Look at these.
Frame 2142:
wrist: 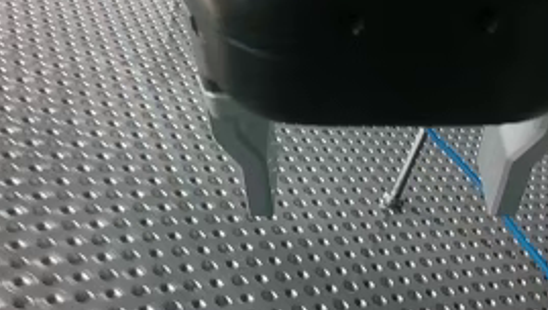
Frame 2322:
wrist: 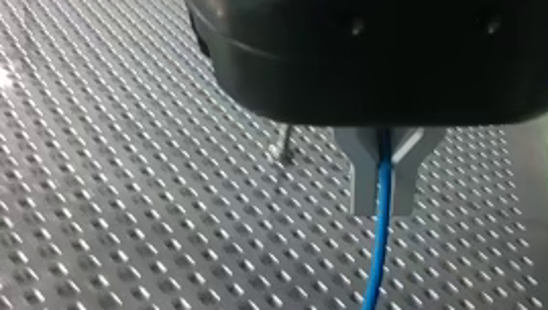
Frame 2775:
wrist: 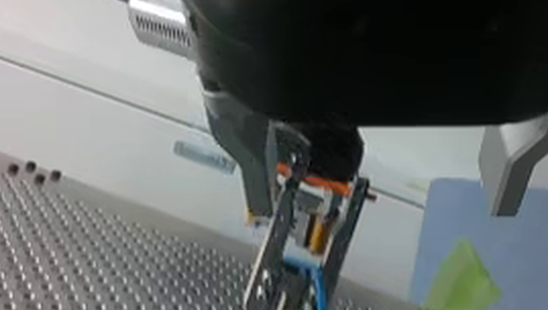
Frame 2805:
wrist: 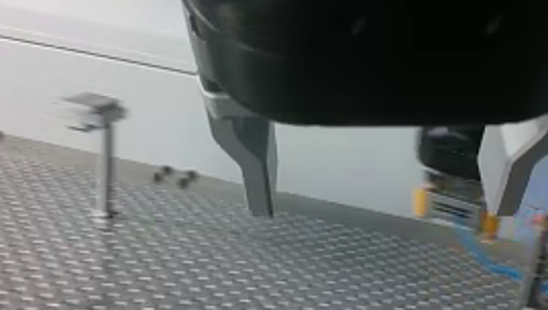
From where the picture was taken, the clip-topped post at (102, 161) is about 58 cm away.
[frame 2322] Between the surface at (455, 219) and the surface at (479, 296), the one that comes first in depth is the surface at (479, 296).
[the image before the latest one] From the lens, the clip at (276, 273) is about 23 cm away.
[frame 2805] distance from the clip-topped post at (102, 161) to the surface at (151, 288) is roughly 15 cm
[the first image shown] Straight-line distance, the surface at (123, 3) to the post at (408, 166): 37 cm.
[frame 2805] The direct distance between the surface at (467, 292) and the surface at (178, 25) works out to 92 cm.
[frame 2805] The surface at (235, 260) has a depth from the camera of 55 cm.
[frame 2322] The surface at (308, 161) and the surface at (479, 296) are 16 cm apart.
